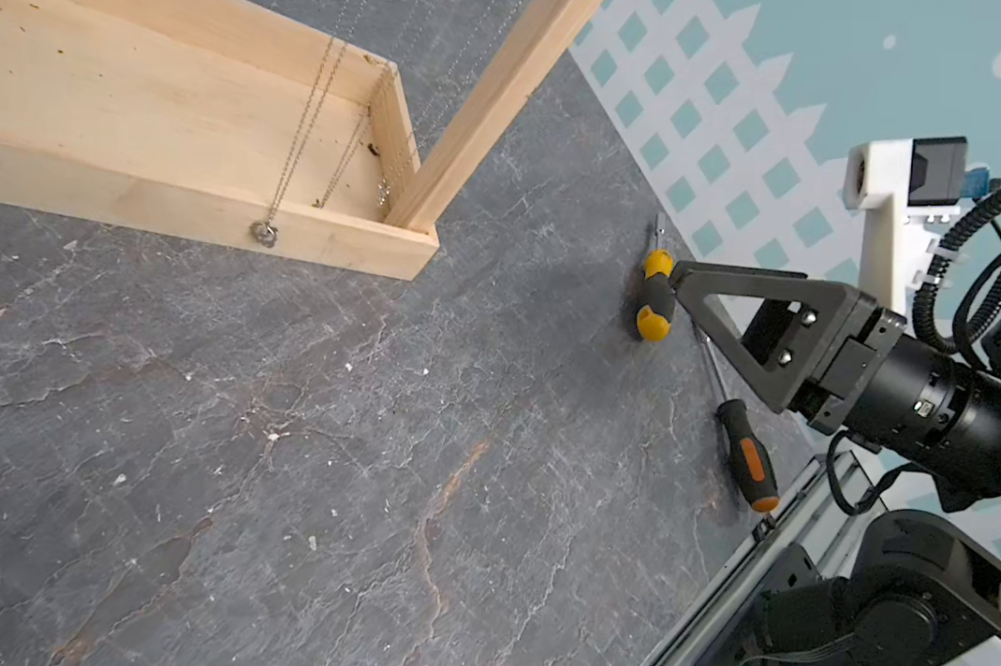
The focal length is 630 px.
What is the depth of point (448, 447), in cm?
38.1
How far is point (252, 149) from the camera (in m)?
0.387
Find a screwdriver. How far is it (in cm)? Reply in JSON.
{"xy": [751, 465], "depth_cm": 52.6}
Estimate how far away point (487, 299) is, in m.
0.459
